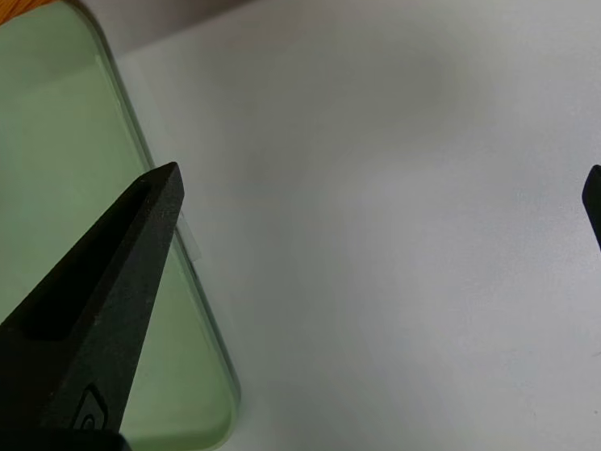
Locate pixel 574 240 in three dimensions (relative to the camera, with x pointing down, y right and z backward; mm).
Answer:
(7, 125, -231)

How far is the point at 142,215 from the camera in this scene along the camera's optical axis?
99 mm

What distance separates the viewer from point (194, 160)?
0.276 meters

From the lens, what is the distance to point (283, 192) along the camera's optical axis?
266 millimetres

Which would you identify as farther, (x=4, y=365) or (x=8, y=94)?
(x=8, y=94)

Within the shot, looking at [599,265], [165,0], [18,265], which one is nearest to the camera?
[599,265]

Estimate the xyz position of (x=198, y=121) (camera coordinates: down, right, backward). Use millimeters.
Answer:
(-53, -52, -269)

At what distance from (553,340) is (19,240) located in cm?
30.5

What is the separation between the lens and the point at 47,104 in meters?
0.291

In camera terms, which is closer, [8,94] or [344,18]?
[344,18]

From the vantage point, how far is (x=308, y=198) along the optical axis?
0.863 feet

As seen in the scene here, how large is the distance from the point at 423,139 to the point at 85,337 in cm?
19.4

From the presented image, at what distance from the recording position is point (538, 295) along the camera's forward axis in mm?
243

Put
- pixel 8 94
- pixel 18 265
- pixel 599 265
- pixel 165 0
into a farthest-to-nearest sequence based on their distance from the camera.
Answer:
pixel 18 265
pixel 8 94
pixel 165 0
pixel 599 265

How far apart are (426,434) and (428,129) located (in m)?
0.165

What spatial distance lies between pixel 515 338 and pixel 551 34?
0.468 ft

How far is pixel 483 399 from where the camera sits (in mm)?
267

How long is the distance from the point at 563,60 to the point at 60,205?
0.273 metres

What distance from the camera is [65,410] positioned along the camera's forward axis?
67 mm

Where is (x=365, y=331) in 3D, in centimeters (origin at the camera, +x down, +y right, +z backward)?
(5.6, 3.4, -27.6)

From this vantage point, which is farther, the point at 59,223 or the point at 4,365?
the point at 59,223

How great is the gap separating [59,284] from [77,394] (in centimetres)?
1.9

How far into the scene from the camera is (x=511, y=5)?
211 mm
